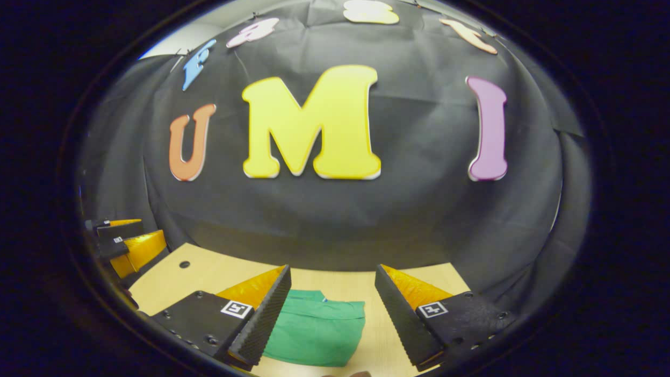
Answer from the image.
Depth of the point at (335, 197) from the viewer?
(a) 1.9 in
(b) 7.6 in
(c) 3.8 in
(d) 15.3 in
(d) 15.3 in
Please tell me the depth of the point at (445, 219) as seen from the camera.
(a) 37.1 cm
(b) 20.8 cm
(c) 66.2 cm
(a) 37.1 cm
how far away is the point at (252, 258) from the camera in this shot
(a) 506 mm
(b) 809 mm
(a) 506 mm
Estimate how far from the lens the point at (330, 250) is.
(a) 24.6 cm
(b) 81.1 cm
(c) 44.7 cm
(c) 44.7 cm
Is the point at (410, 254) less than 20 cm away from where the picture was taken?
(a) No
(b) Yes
(a) No
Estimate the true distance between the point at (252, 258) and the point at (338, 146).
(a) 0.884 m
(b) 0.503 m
(b) 0.503 m
